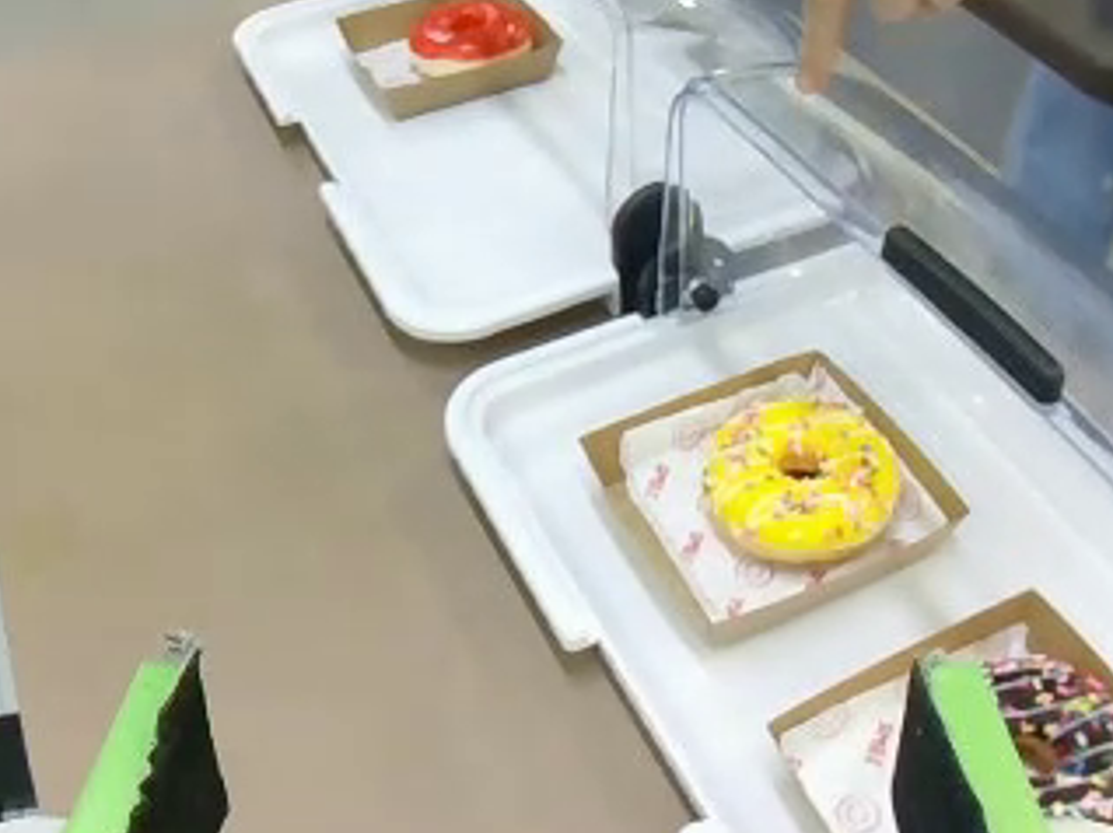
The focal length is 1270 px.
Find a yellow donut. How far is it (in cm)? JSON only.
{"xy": [799, 477], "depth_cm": 60.4}
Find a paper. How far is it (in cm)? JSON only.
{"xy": [659, 456], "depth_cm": 62.9}
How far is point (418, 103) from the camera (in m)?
0.888
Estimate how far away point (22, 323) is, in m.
0.772
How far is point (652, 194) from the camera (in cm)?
67.8
